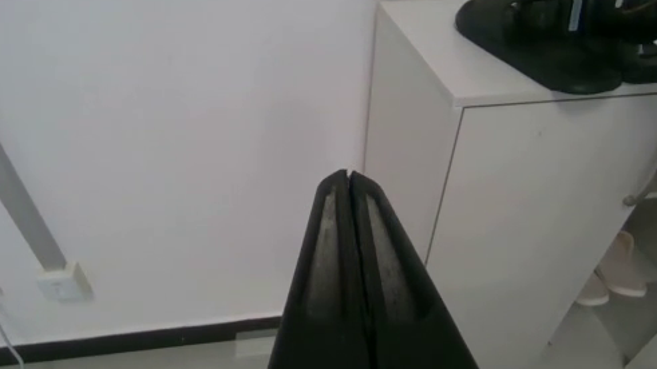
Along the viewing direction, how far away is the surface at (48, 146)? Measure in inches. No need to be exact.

The depth is 20 inches.

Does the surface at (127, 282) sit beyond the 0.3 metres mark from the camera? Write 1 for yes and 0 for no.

1

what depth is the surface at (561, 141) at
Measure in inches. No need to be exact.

Maybe 13 inches.

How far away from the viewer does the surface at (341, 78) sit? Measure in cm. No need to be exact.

The depth is 53 centimetres.

